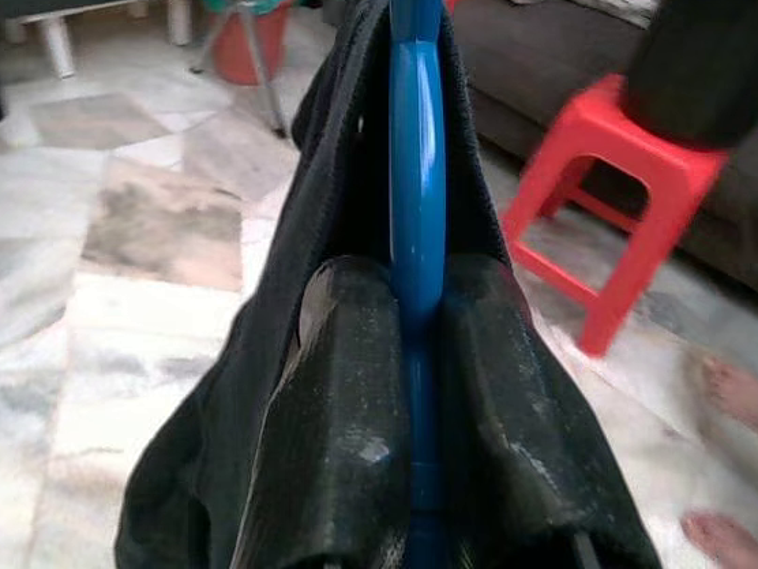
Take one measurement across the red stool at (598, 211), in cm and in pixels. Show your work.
Physical size ≈ 30.0 cm
Edge pixels: (528, 166), (665, 255)
Size in the image = √((665 − 528)² + (255 − 166)²) = 163 px
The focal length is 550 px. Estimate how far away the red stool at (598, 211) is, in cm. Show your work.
Distance from the camera = focal length × physical size / size in the image = 550 × 30.0 / 163 = 101.2 cm
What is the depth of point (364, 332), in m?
0.07
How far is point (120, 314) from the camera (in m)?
0.96
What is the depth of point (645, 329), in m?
1.25
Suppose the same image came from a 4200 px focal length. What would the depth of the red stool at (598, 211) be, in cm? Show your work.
Distance from the camera = focal length × physical size / size in the image = 4200 × 30.0 / 163 = 773.0 cm
